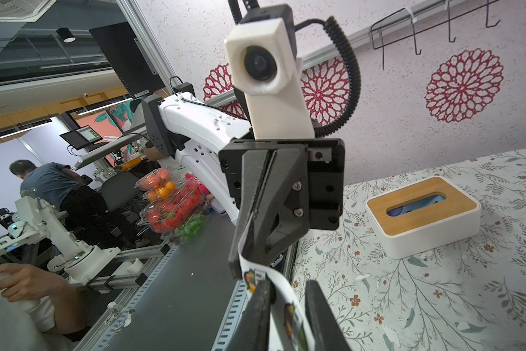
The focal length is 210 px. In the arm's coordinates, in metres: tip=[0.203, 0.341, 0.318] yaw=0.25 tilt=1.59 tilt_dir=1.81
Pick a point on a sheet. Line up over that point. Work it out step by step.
Sheet: at (294, 317)
Spot straight below the gripper: (289, 293)
Offset right in the image ≈ 0.004 m
Offset up in the image ≈ -0.016 m
Image right, in the arm's axes = (cos(yaw), sin(yaw)) = (cos(0.25), sin(0.25)) = (0.969, 0.247)
Image up, in the arm's axes = (-sin(yaw), cos(yaw)) = (-0.247, 0.969)
Move = offset right × image right + offset up × image up = 0.004 × (0.969, 0.247) + (-0.016) × (-0.247, 0.969) = (0.008, -0.015) m
Goal = tip + move = (0.203, 0.341) + (0.008, -0.015) = (0.211, 0.326) m
Distance to move = √(0.008² + (-0.015)²) = 0.017 m
Lined up before the move (within 0.02 m)? 0.017 < 0.02, so yes
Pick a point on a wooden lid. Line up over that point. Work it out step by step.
Wooden lid: at (422, 212)
Spot straight below the gripper: (289, 293)
Offset right in the image ≈ 0.198 m
Offset up in the image ≈ 0.275 m
Image right, in the arm's axes = (cos(yaw), sin(yaw)) = (cos(0.25), sin(0.25)) = (0.969, 0.247)
Image up, in the arm's axes = (-sin(yaw), cos(yaw)) = (-0.247, 0.969)
Move = offset right × image right + offset up × image up = 0.198 × (0.969, 0.247) + 0.275 × (-0.247, 0.969) = (0.124, 0.315) m
Goal = tip + move = (0.203, 0.341) + (0.124, 0.315) = (0.327, 0.656) m
Distance to move = √(0.124² + 0.315²) = 0.339 m
Lined up before the move (within 0.02 m)? 0.339 ≥ 0.02, so no
